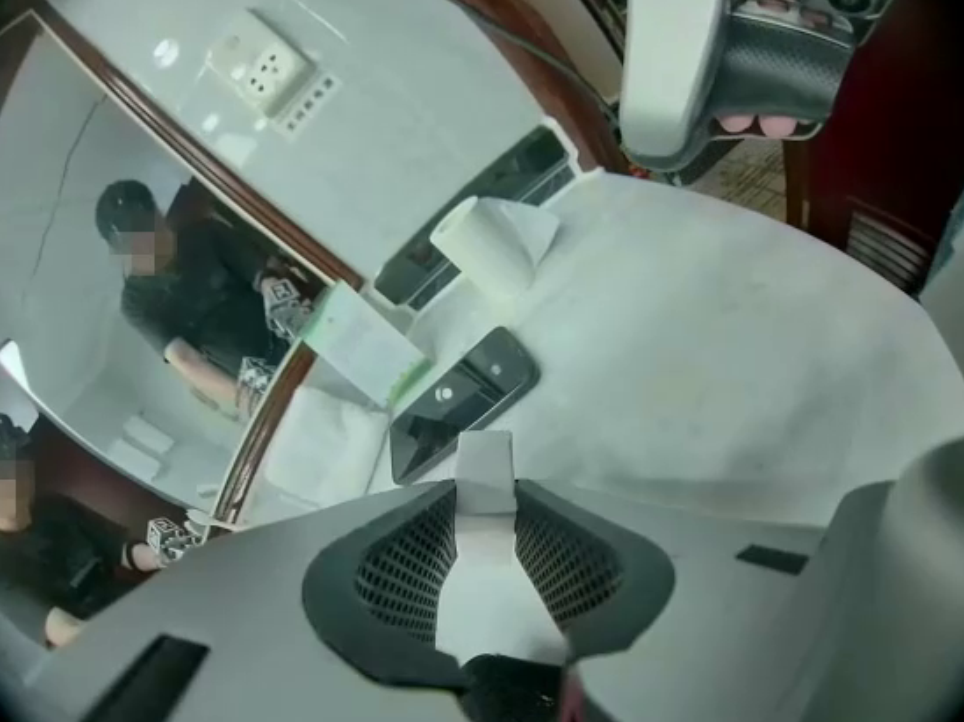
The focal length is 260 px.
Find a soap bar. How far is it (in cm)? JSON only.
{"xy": [485, 457], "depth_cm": 11.5}
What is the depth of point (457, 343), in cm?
31.0
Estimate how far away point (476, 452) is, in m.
0.12
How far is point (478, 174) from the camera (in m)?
0.32
